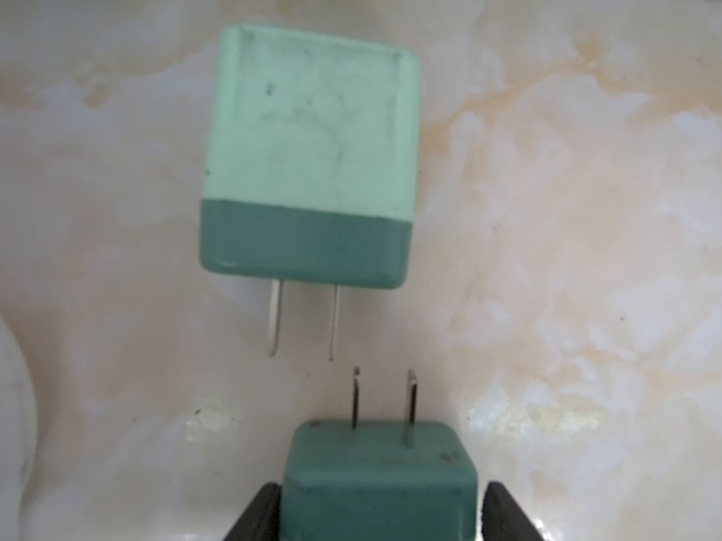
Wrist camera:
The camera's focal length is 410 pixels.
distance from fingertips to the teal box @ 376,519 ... 17 millimeters
